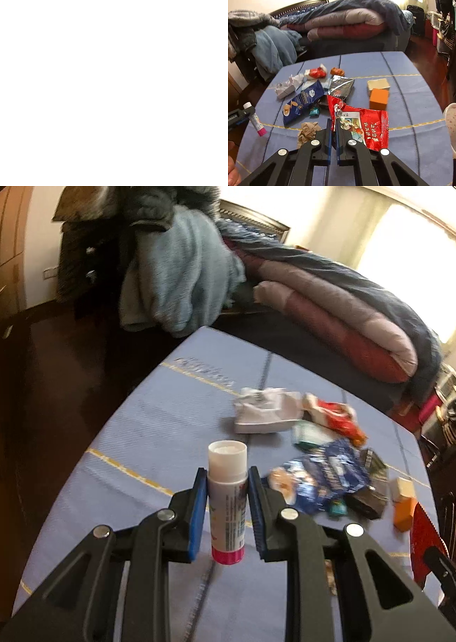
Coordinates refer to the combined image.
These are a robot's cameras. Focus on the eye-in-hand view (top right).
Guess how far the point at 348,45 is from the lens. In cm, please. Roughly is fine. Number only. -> 55
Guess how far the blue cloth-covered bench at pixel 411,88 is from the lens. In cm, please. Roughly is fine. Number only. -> 24
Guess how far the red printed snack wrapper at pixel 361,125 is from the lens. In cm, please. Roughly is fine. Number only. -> 12
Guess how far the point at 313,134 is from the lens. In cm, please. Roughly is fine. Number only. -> 18
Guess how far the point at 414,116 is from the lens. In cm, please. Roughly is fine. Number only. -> 18
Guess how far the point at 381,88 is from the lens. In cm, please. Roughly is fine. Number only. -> 23
